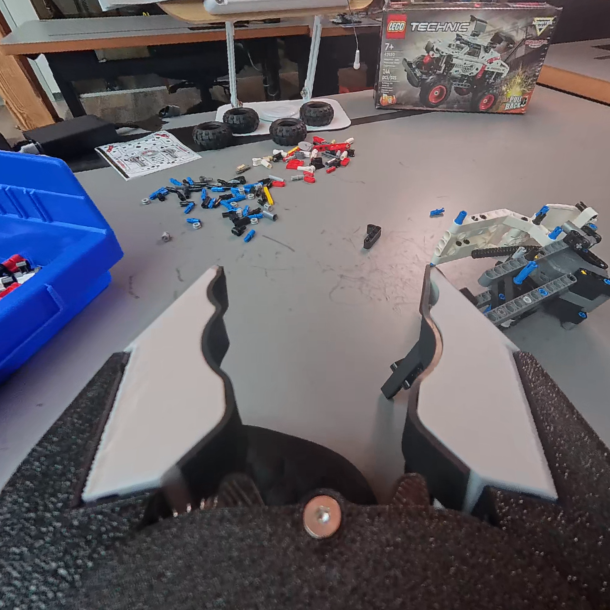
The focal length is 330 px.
(1) Report the point-to-point distance between the spot at pixel column 339, row 181 and the spot at pixel column 433, row 367. Use inches. Format: JSON
Solution: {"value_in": 15.1}
(2) Depth estimate for the spot at pixel column 243, row 327, please. Use inches. Format: JSON
Solution: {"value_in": 10.4}
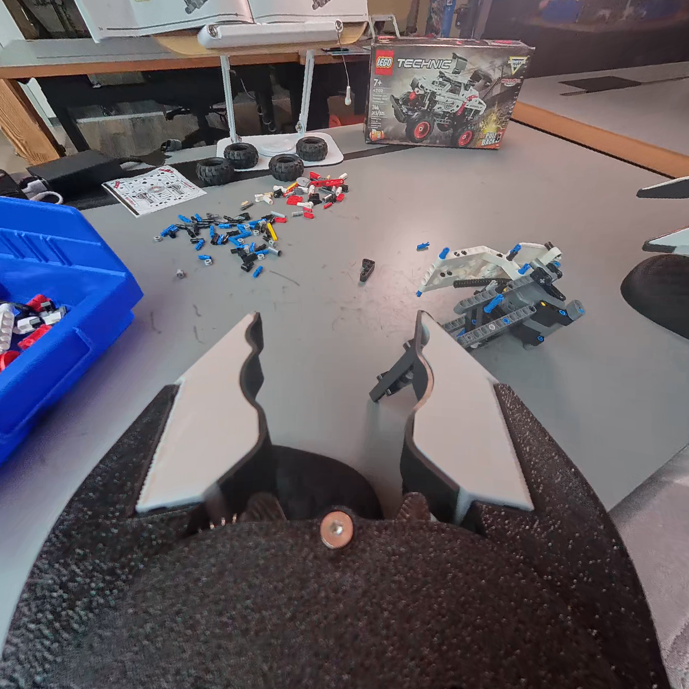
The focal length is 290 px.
(3) Report the point-to-point distance between the spot at pixel column 215, row 174 and the spot at pixel column 220, row 251. Use inches. Format: JSON
Solution: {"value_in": 7.0}
(4) Depth estimate for the spot at pixel column 220, row 251, please. Use inches. Format: JSON
Solution: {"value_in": 13.9}
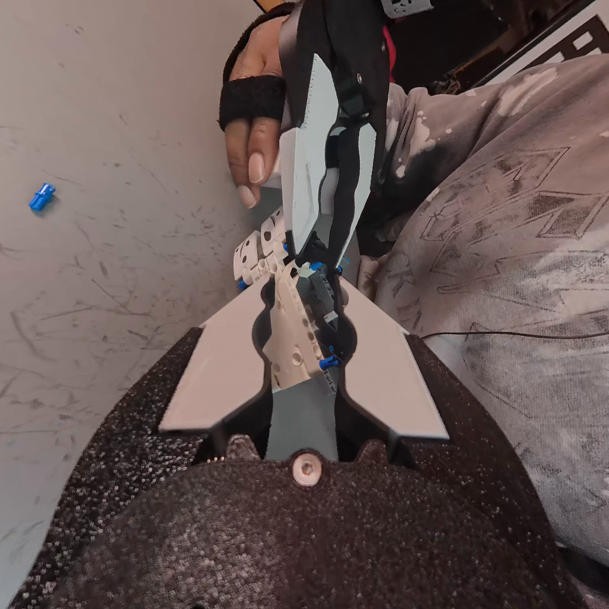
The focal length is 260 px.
(5) Report the point-to-point distance between the spot at pixel column 290, row 267 and the spot at pixel column 119, row 383. Use inches. Format: JSON
Solution: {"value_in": 4.3}
(6) Depth estimate for the spot at pixel column 405, row 48, please. Use inches. Format: JSON
Solution: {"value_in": 36.0}
